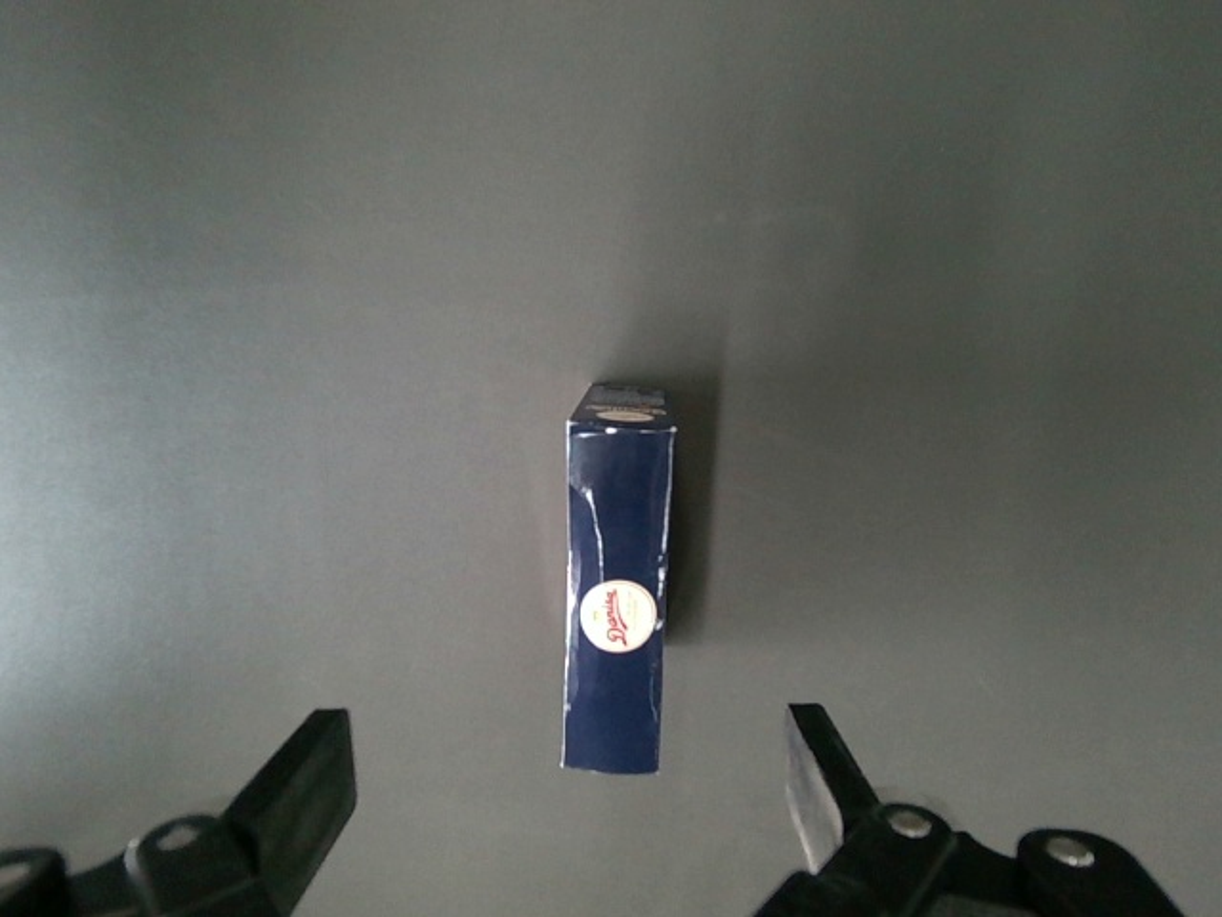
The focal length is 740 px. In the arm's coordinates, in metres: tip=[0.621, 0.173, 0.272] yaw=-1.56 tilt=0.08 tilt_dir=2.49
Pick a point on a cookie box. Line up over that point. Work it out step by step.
Cookie box: pixel (615, 595)
Spot straight below the gripper: (596, 536)
Offset right in the picture ≈ 0.007 m
Offset up in the picture ≈ -0.023 m
Picture right, in the arm's axes = (cos(yaw), sin(yaw)) = (cos(-1.56), sin(-1.56)) = (0.011, -1.000)
Picture up, in the arm's axes = (-sin(yaw), cos(yaw)) = (1.000, 0.011)
Move = offset right × picture right + offset up × picture up = 0.007 × (0.011, -1.000) + (-0.023) × (1.000, 0.011) = (-0.023, -0.007) m
Goal = tip + move = (0.621, 0.173) + (-0.023, -0.007) = (0.598, 0.166) m
Length of the move = √((-0.023)² + (-0.007)²) = 0.024 m
Lined up before moving (within 0.02 m)? 0.024 ≥ 0.02, so no
